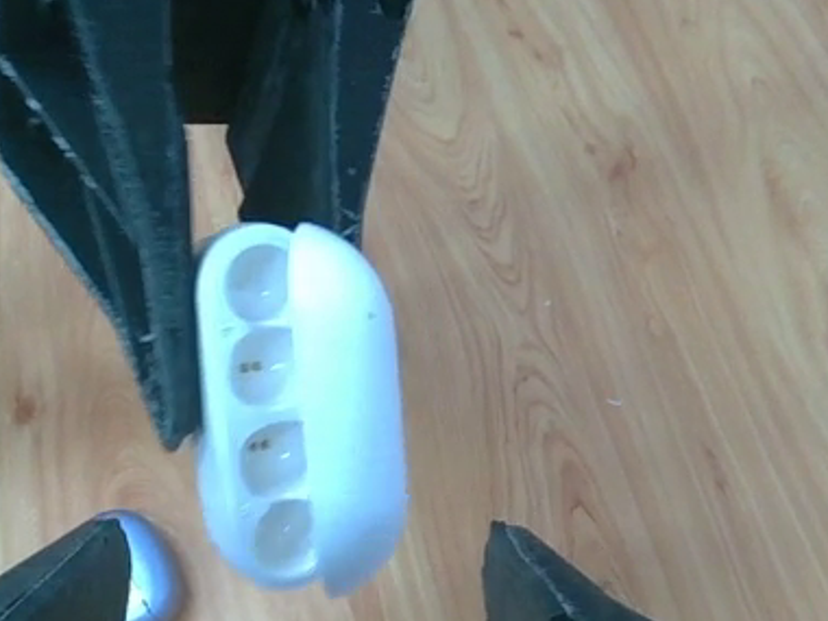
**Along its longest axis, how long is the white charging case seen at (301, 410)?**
6 centimetres.

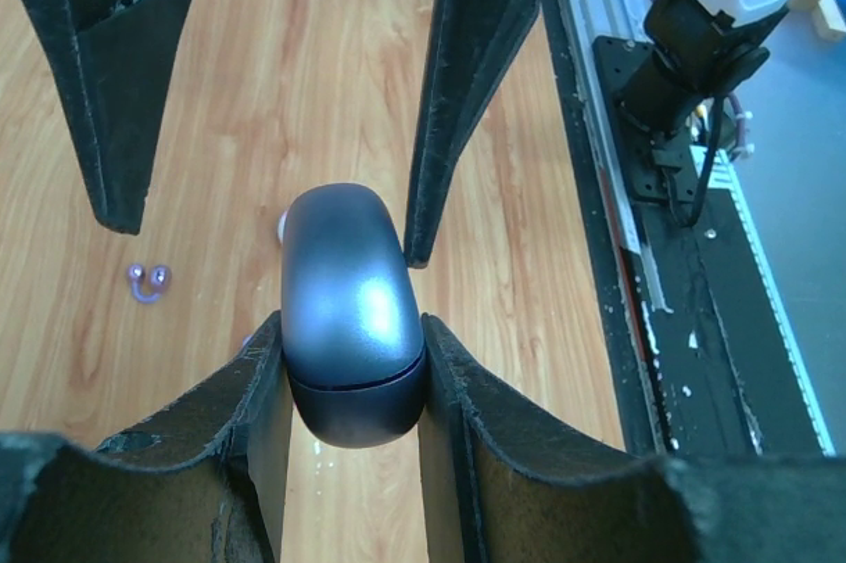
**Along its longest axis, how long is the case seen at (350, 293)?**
6 centimetres.

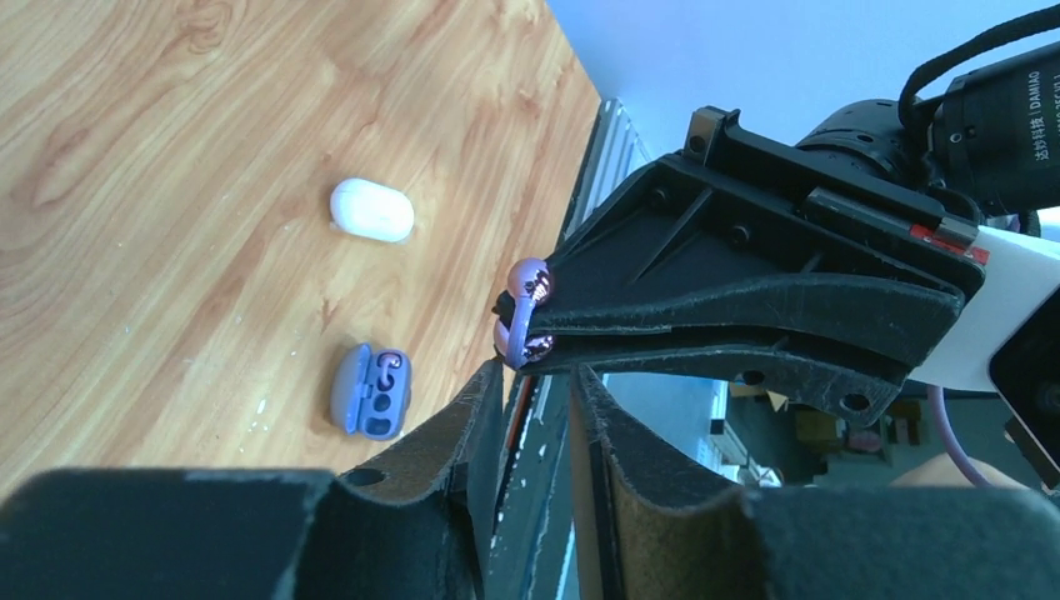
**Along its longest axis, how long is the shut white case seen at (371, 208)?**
6 centimetres.

